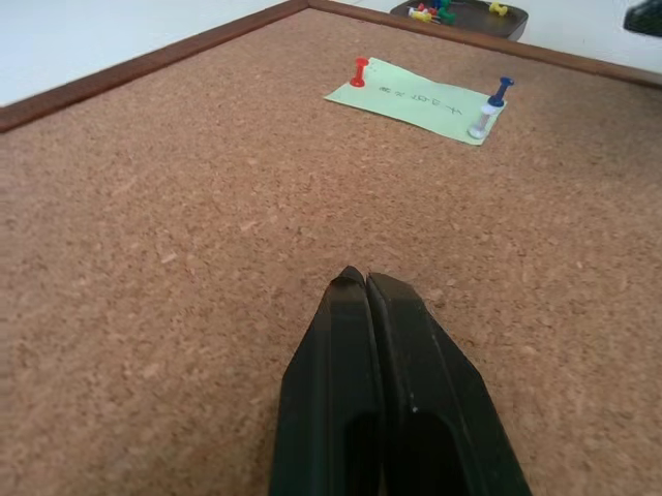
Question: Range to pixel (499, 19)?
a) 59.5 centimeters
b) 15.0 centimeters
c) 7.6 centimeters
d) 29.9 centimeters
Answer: d) 29.9 centimeters

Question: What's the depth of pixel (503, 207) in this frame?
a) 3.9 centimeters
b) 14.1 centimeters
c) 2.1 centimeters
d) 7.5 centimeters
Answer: b) 14.1 centimeters

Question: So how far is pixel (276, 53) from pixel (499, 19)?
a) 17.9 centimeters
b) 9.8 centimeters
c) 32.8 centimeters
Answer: a) 17.9 centimeters

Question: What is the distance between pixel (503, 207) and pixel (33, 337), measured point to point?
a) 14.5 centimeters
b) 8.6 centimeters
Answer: a) 14.5 centimeters

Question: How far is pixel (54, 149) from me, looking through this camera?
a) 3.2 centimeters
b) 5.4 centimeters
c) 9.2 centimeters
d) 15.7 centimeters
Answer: d) 15.7 centimeters

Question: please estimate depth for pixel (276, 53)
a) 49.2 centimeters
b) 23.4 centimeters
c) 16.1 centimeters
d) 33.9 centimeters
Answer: b) 23.4 centimeters

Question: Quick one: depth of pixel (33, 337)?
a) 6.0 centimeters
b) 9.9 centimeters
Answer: b) 9.9 centimeters

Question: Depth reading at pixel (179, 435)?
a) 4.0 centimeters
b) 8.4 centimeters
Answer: b) 8.4 centimeters

